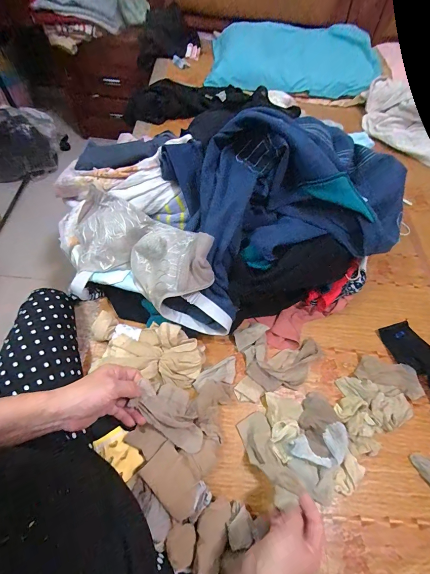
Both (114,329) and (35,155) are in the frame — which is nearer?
(114,329)

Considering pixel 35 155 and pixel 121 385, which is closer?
pixel 121 385

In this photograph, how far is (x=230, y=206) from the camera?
0.523 m

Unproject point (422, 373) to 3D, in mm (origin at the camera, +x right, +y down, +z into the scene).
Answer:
(446, 186, 621)

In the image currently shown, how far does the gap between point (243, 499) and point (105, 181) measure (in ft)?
2.195

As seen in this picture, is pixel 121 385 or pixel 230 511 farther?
pixel 230 511

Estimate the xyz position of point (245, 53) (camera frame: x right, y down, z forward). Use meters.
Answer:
(0.125, -0.955, 1.183)

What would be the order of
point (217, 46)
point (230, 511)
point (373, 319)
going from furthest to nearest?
point (217, 46), point (373, 319), point (230, 511)

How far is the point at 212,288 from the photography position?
0.559 metres

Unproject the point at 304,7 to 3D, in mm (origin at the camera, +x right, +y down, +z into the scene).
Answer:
(468, -1453, 1505)

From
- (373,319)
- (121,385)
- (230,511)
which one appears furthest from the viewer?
(373,319)

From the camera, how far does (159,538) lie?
42.4 cm

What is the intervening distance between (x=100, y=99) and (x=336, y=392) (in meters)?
1.669

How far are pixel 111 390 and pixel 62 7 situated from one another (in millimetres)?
1484

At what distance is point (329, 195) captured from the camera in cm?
53.6

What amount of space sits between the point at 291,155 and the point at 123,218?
13.42 inches

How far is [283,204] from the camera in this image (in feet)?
1.866

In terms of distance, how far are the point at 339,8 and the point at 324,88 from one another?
30.69 inches

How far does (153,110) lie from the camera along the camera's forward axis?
3.430 ft

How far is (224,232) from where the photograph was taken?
20.56 inches

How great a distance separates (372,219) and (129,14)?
4.525ft

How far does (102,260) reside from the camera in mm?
589

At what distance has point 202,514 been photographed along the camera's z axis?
454mm
